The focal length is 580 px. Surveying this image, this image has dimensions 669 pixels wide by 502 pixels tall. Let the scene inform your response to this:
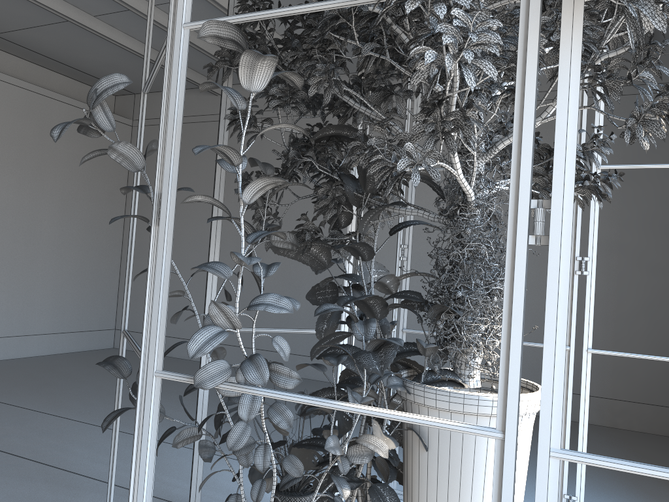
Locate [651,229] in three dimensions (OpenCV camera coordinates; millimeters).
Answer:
(3519, -243, 6428)

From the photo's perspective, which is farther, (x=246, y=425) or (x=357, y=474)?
(x=357, y=474)

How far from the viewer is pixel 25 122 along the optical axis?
26.6 feet

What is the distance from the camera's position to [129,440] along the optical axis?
4.80 metres

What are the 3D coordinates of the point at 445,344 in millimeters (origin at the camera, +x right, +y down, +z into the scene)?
(457, 382, 2377)

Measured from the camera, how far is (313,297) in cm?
293

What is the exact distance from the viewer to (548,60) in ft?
8.75

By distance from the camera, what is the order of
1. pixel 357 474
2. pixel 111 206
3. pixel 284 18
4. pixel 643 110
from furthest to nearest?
pixel 111 206 > pixel 284 18 > pixel 357 474 > pixel 643 110

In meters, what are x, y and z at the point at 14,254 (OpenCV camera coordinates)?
(-4.45, 0.05, 8.04)

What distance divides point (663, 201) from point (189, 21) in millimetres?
6110

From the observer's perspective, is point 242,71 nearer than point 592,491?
Yes

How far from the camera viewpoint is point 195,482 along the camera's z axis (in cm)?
294

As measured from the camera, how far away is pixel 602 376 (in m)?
6.54

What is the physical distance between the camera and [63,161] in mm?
8691

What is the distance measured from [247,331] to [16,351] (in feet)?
21.5

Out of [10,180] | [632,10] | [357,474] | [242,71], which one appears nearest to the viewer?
[632,10]

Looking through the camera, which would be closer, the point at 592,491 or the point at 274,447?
the point at 274,447

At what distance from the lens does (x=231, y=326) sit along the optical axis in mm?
1635

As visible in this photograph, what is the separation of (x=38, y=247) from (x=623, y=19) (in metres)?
8.27

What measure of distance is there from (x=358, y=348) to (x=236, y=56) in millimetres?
1511

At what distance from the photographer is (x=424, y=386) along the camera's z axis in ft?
7.08

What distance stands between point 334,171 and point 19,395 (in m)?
5.08

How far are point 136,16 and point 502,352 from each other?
22.0 feet
